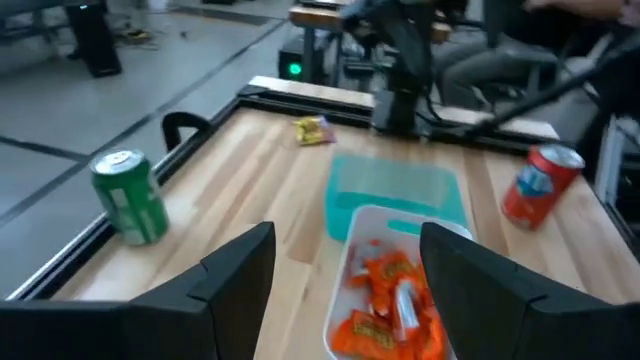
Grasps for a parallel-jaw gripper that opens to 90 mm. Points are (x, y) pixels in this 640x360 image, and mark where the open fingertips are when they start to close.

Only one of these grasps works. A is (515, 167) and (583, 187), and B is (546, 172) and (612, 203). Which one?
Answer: A

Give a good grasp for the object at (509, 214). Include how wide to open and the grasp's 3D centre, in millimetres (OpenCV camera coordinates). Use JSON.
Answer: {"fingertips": [[518, 160], [582, 187]], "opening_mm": 85, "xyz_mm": [324, -14, 459]}

